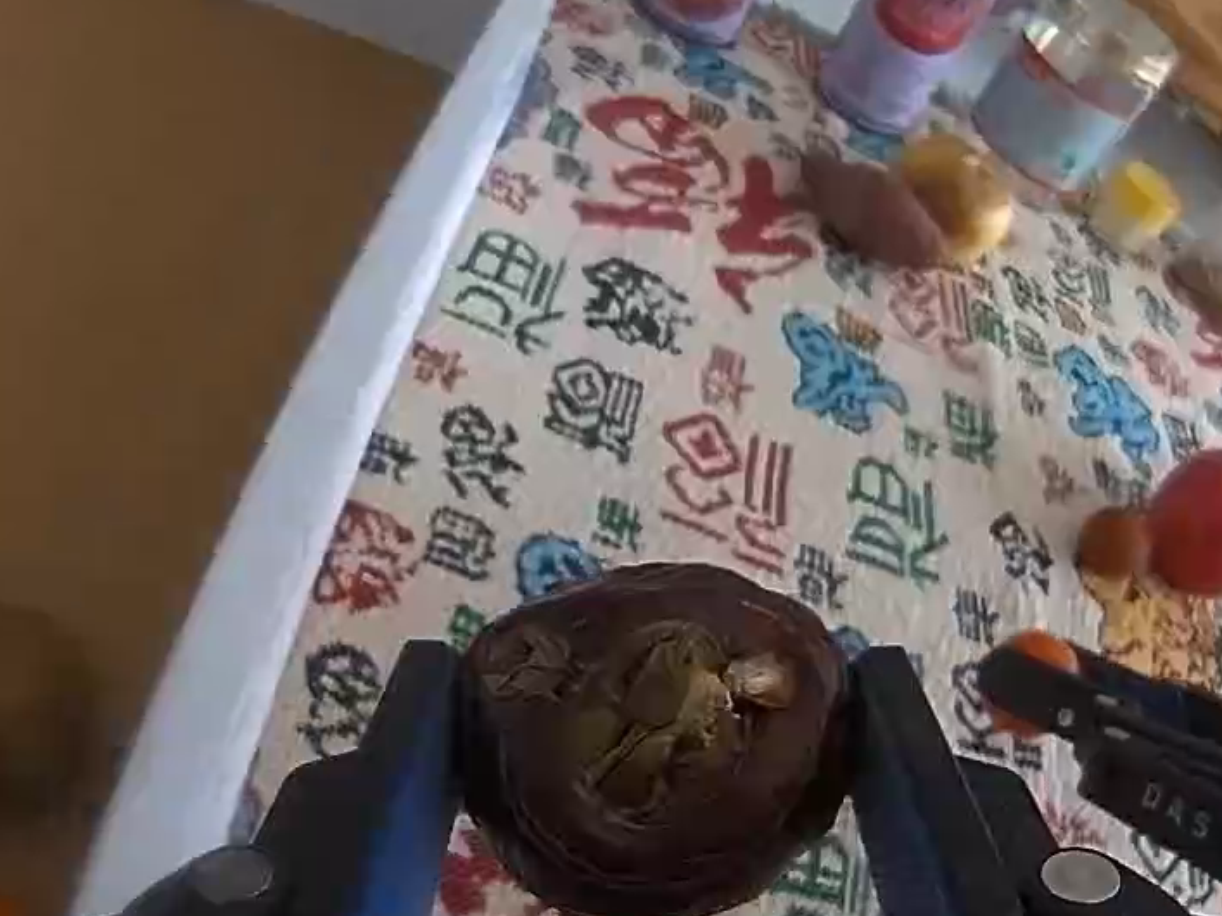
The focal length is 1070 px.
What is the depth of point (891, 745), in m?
0.098
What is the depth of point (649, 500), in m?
0.356
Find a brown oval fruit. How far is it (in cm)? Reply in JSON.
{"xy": [657, 747], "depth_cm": 10.4}
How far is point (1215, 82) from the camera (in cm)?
177.7
